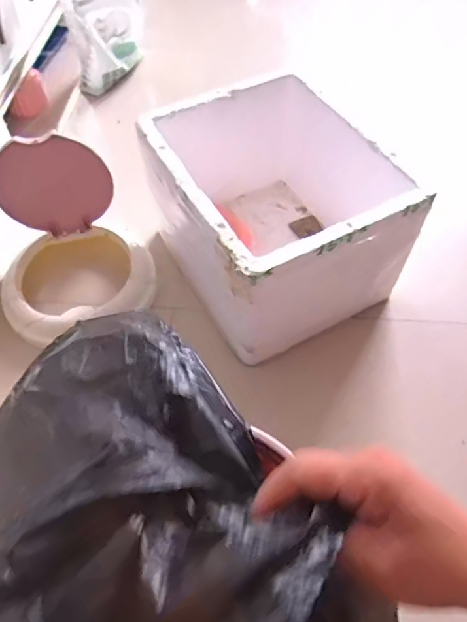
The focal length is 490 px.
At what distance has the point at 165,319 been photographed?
85.7 cm

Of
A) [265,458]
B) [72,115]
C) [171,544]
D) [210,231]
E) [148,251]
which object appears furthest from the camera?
[72,115]

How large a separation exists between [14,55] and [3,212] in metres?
0.43

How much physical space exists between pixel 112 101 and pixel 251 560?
1162 mm

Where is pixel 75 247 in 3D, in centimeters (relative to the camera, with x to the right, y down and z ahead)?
(-26.4, -10.5, 82.0)

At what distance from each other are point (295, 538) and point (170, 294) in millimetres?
658

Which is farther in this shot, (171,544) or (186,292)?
(186,292)

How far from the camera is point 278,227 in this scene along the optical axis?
0.86m

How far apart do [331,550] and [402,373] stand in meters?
0.57

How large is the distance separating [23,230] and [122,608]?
70.6cm

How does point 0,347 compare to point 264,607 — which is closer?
point 264,607

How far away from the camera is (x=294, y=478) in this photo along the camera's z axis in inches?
9.51

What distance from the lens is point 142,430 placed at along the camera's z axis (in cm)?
28.0

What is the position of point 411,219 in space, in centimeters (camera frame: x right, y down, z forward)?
(22.4, -11.5, 62.0)

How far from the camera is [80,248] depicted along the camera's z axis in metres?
0.82

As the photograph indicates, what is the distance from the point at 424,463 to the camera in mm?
754

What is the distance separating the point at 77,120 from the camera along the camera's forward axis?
4.263ft

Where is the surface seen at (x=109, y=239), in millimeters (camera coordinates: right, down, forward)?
(-209, -121, 830)

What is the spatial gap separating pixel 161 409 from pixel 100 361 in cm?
5.6

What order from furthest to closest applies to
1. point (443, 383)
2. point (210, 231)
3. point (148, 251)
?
1. point (148, 251)
2. point (443, 383)
3. point (210, 231)

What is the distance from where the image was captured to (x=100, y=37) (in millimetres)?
1030

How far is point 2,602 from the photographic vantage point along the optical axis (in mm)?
216

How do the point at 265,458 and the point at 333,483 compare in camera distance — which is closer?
the point at 333,483
